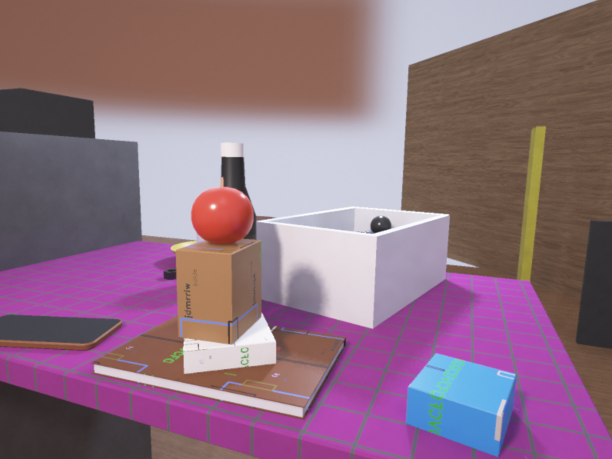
<question>What's the camera depth reading for the book at (232, 386)?
A: 0.702 metres
B: 0.369 metres</question>
<answer>B</answer>
<question>At what distance from the camera does the box at (462, 402) appear?
A: 0.466 metres
B: 0.311 metres</question>
<answer>B</answer>
<question>Where along the depth axis is pixel (298, 312), counting from the camera?
A: 0.588 metres
B: 0.323 metres</question>
<answer>A</answer>
<question>Judging by depth only, is the phone at (54, 331) nearer to the viewer than pixel (216, 365)?
A: No
B: Yes</question>
<answer>A</answer>
<question>Which is nearest the camera out of pixel (52, 204) and pixel (573, 374)?
A: pixel (573, 374)
B: pixel (52, 204)</question>
<answer>A</answer>
